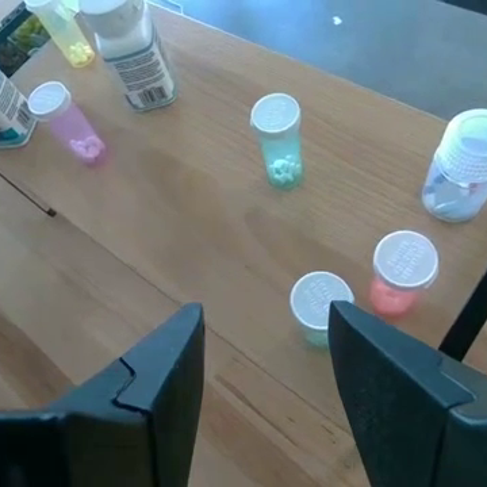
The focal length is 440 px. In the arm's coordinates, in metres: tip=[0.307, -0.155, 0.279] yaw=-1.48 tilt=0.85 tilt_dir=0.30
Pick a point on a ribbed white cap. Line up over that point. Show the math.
Ribbed white cap: pixel (476, 148)
Spot straight below the gripper: (311, 396)
Error right in the picture ~ 0.088 m
Error up in the picture ~ 0.098 m
Picture right, in the arm's axes = (cos(yaw), sin(yaw)) = (cos(-1.48), sin(-1.48)) = (0.091, -0.996)
Picture up, in the arm's axes = (-sin(yaw), cos(yaw)) = (0.996, 0.091)
Move = error right * picture right + error up * picture up = 0.088 * (0.091, -0.996) + 0.098 * (0.996, 0.091) = (0.106, -0.079) m
Goal = tip + move = (0.307, -0.155) + (0.106, -0.079) = (0.413, -0.234) m
Distance to move = sqrt(0.106**2 + (-0.079)**2) = 0.132 m
Lined up before the move (within 0.02 m)? 0.132 >= 0.02, so no
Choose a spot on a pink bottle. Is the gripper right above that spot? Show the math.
Pink bottle: pixel (53, 107)
Spot straight below the gripper: (311, 396)
Error right in the picture ~ -0.140 m
Error up in the picture ~ 0.165 m
Picture right, in the arm's axes = (cos(yaw), sin(yaw)) = (cos(-1.48), sin(-1.48)) = (0.091, -0.996)
Picture up, in the arm's axes = (-sin(yaw), cos(yaw)) = (0.996, 0.091)
Move = error right * picture right + error up * picture up = -0.140 * (0.091, -0.996) + 0.165 * (0.996, 0.091) = (0.152, 0.154) m
Goal = tip + move = (0.307, -0.155) + (0.152, 0.154) = (0.459, -0.001) m
Distance to move = sqrt(0.152**2 + 0.154**2) = 0.216 m
Lined up (within 0.02 m)? 0.216 >= 0.02, so no
